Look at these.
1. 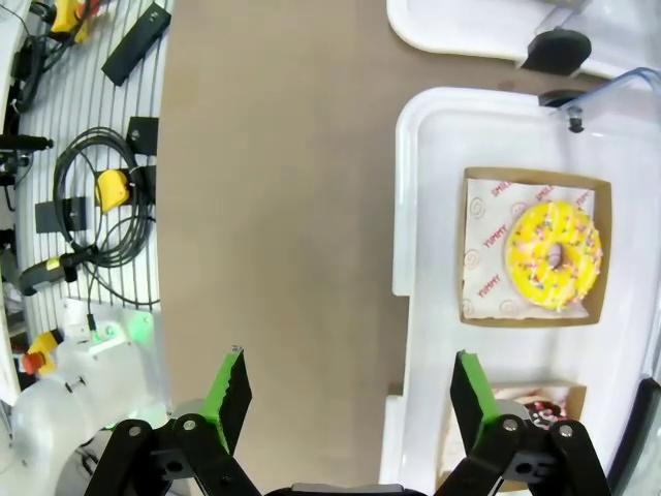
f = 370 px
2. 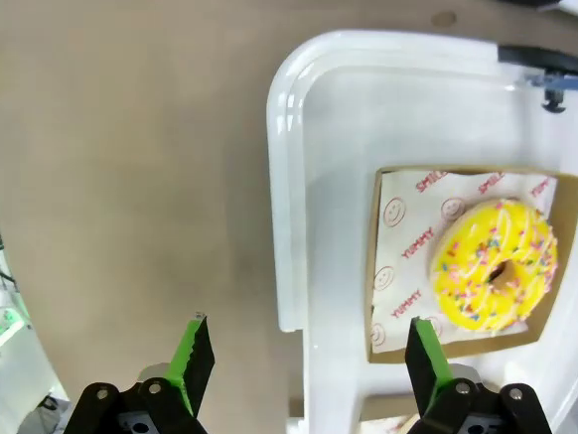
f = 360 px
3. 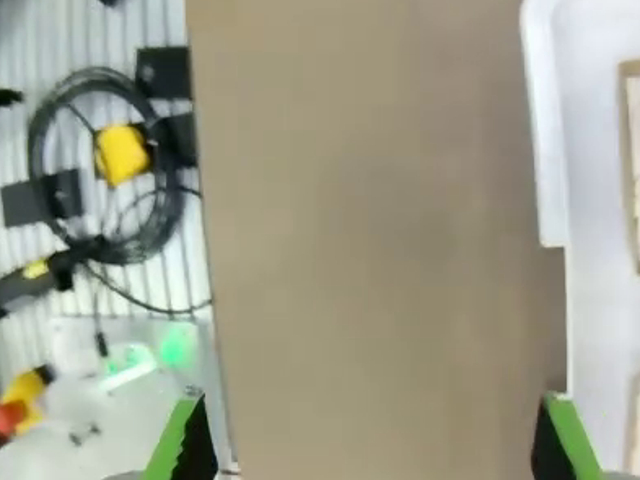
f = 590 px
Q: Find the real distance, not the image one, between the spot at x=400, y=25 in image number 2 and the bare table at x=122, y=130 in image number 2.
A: Approximately 7.3 inches
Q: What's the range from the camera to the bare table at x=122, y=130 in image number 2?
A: Approximately 8.5 inches
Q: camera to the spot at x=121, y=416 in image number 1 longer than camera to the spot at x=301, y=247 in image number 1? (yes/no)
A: Yes
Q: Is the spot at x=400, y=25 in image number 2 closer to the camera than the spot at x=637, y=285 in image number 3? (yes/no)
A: Yes
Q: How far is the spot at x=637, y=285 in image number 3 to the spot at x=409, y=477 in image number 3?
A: Approximately 8.8 inches
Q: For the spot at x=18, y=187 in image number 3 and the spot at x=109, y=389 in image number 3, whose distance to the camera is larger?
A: The spot at x=18, y=187 in image number 3
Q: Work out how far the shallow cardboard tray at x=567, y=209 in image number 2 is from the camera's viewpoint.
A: Approximately 7.4 inches
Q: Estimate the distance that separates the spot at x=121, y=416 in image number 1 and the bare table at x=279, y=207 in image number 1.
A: Approximately 17.2 inches
